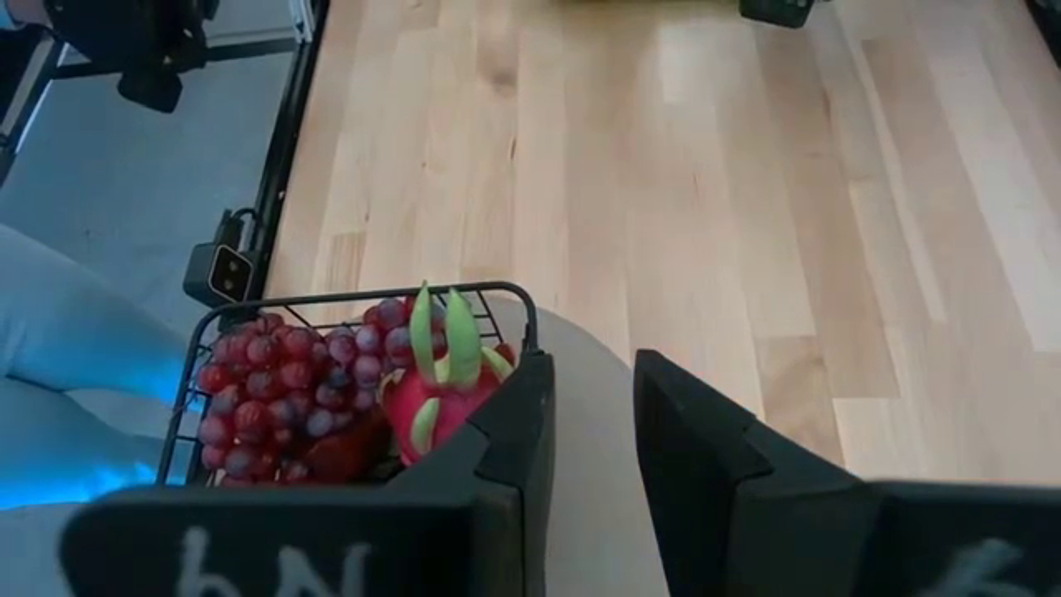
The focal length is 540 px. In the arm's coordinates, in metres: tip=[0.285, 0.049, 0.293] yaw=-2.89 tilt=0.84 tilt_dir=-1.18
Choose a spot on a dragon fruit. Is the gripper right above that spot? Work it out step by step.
Dragon fruit: pixel (435, 385)
Going straight down, the gripper lands at: (610, 515)
Error right in the image ≈ -0.091 m
Error up in the image ≈ 0.057 m
Image right, in the arm's axes = (cos(yaw), sin(yaw)) = (cos(-2.89), sin(-2.89)) = (-0.969, -0.249)
Image up, in the arm's axes = (-sin(yaw), cos(yaw)) = (0.249, -0.969)
Move = error right * image right + error up * image up = -0.091 * (-0.969, -0.249) + 0.057 * (0.249, -0.969) = (0.102, -0.033) m
Target = tip + move = (0.285, 0.049) + (0.102, -0.033) = (0.387, 0.016) m
Distance to move = sqrt(0.102^2 + (-0.033)^2) = 0.107 m
Lined up (within 0.02 m)? 0.107 >= 0.02, so no
